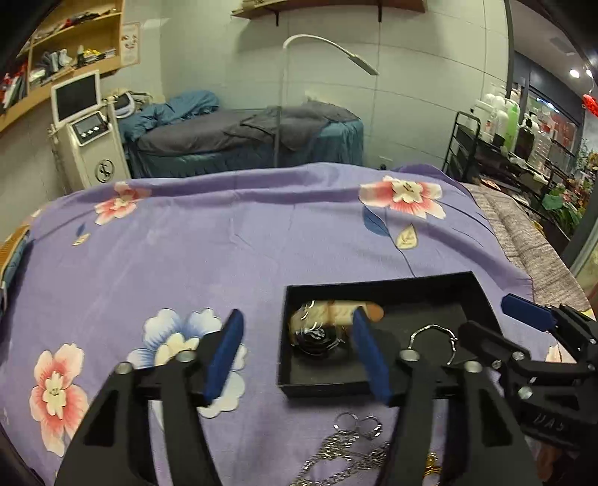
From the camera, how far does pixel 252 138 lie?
2.500 ft

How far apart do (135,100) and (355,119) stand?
7.204 feet

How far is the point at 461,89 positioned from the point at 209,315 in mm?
1405

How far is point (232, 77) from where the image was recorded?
1362mm

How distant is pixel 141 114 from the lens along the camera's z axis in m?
1.162

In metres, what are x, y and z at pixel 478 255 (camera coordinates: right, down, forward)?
(0.257, 0.005, 0.252)

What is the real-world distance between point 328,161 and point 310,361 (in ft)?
2.617

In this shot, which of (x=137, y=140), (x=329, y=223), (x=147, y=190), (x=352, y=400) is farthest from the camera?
(x=137, y=140)

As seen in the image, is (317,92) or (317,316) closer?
(317,316)

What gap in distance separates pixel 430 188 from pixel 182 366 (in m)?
0.442

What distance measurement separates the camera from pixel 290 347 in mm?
195

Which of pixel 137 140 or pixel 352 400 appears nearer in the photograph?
pixel 352 400

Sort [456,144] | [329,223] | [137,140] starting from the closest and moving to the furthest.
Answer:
[329,223] < [456,144] < [137,140]

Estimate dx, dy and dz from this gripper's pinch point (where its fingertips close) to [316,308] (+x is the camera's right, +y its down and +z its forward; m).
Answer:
(0.014, 0.007, 0.039)

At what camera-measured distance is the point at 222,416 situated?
0.152m

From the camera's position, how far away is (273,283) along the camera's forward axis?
264 mm

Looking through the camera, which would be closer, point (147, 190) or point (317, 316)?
point (317, 316)

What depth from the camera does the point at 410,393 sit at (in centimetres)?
5.6

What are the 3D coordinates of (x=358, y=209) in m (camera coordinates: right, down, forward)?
(0.092, -0.066, 0.339)

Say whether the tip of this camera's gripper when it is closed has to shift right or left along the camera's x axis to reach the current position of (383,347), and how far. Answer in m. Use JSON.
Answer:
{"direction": "right", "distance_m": 0.034}

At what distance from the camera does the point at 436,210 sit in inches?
13.44

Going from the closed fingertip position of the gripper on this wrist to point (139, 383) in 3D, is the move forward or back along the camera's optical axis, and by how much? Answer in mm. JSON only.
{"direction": "back", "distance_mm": 77}

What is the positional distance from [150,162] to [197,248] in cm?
133.1

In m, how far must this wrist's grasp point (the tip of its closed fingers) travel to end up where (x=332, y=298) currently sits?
0.091

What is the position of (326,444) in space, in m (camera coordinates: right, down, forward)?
(0.022, 0.151, 0.132)

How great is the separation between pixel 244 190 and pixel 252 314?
238mm

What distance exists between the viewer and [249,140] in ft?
2.530
